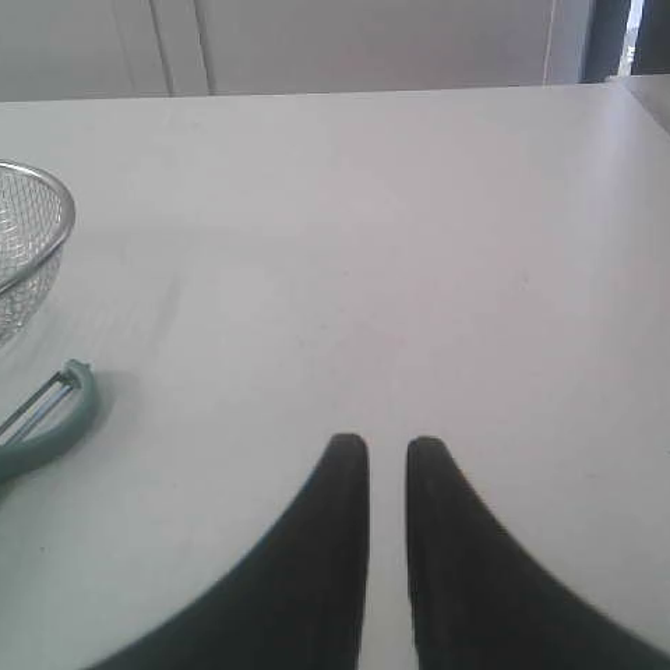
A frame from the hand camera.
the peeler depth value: 0.315 m
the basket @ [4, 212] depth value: 0.438 m
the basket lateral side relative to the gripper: left
